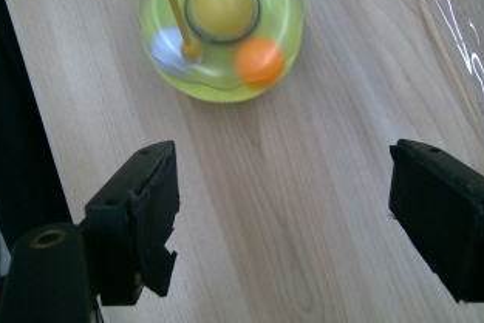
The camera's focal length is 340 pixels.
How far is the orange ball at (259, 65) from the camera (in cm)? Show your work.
True size ≈ 2.4 cm
Edge pixels: (259, 37), (259, 85)
Size in pixels = 85 − 37 = 48 px
Depth = focal length × true size ÷ size in pixels = 340 × 2.4 ÷ 48 = 17.0 cm
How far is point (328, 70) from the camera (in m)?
0.223
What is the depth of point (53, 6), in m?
0.216
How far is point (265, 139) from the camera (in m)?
0.215
